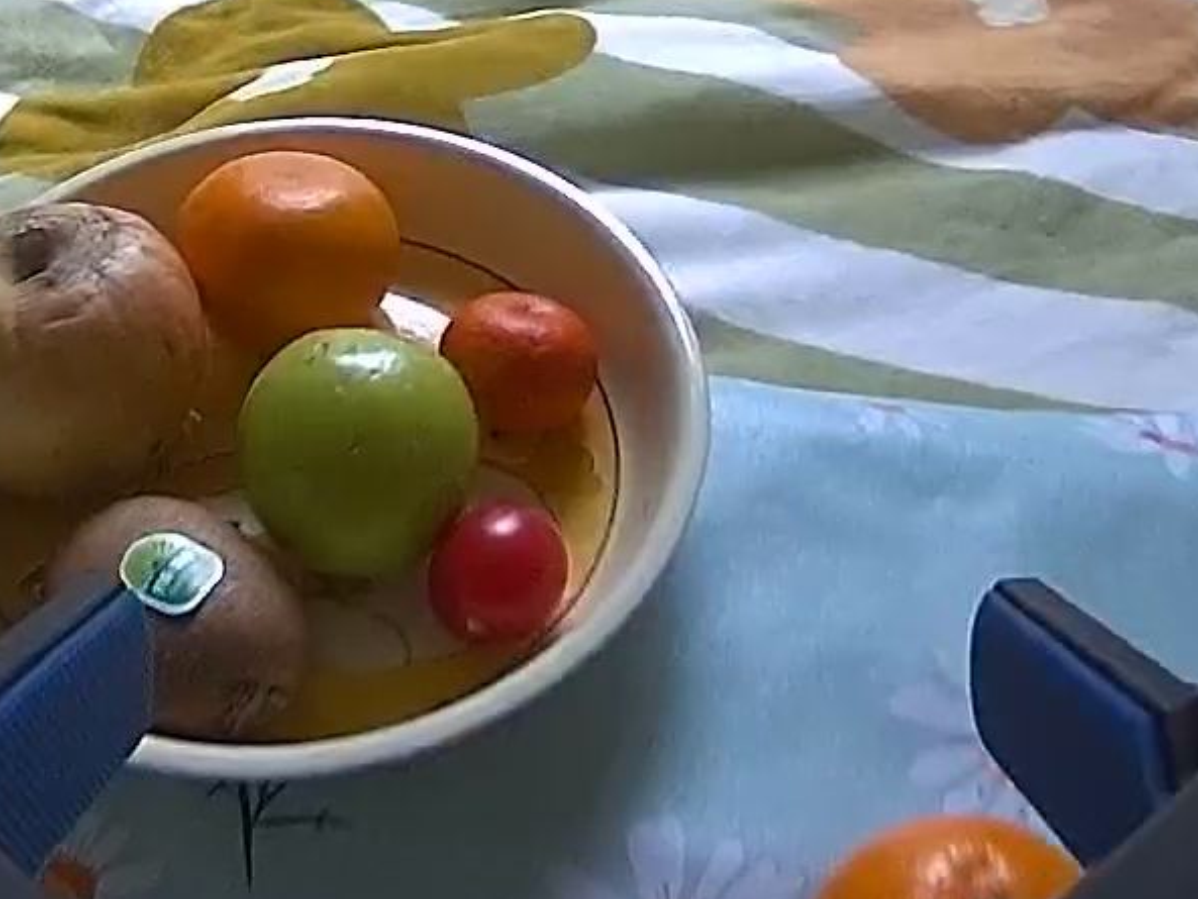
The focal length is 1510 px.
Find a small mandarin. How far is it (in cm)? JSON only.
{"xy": [522, 360], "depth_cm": 36.0}
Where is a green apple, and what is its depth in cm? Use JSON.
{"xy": [358, 453], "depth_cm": 32.0}
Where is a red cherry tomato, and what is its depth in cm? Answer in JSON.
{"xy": [497, 568], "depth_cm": 32.0}
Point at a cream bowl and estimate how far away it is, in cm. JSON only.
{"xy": [651, 293], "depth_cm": 37.4}
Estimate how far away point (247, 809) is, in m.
0.31
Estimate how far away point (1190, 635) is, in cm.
34.0
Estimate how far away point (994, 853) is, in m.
0.25
